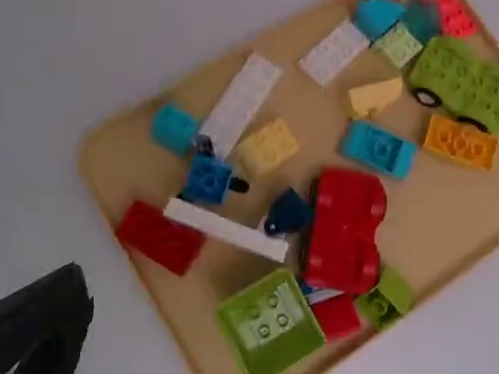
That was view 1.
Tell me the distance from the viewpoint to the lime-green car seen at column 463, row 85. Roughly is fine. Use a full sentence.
From the lens, the lime-green car seen at column 463, row 85 is about 0.39 meters away.
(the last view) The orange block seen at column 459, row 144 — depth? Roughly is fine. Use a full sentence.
As far as I can tell, the orange block seen at column 459, row 144 is 0.38 meters from the camera.
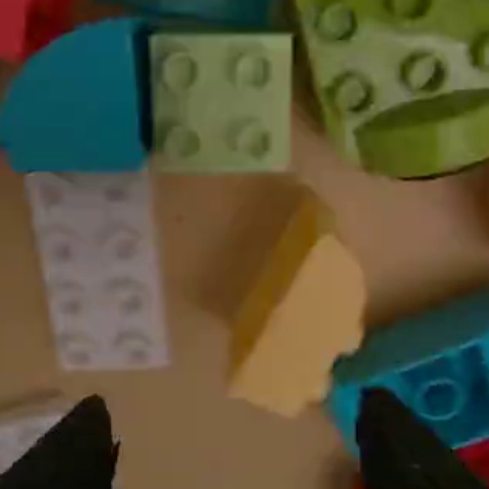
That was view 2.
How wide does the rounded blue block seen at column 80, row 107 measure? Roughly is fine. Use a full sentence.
A gripper closing on the rounded blue block seen at column 80, row 107 needs an opening of about 0.03 meters.
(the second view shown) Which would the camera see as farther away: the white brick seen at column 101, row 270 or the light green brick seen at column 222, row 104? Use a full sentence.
For the white brick seen at column 101, row 270 versus the light green brick seen at column 222, row 104, the deeper object is the white brick.
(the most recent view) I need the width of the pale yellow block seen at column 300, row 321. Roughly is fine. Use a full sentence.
The pale yellow block seen at column 300, row 321 is approximately 0.03 meters in width.
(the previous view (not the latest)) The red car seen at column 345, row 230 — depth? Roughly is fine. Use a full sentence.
The photo places the red car seen at column 345, row 230 at a depth of 0.35 meters.
